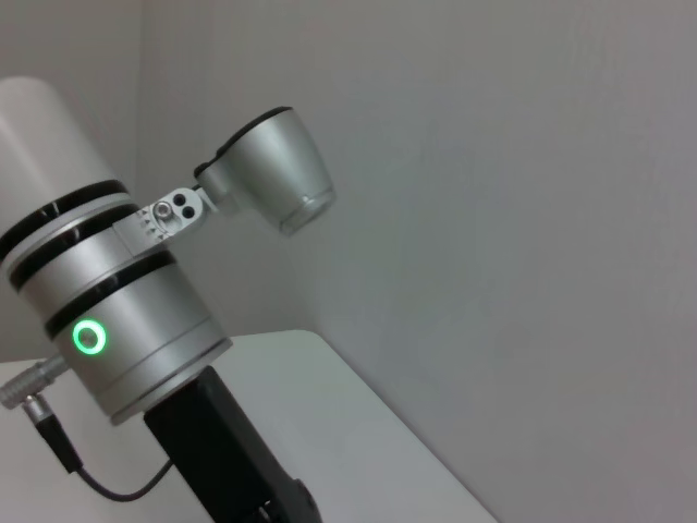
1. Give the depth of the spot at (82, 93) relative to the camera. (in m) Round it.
0.94 metres
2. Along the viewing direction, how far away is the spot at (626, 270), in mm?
454 millimetres
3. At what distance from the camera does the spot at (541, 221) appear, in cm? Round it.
50 centimetres
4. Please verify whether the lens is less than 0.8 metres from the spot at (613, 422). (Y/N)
Y
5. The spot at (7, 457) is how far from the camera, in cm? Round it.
54 centimetres
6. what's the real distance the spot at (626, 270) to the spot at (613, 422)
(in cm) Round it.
11 centimetres
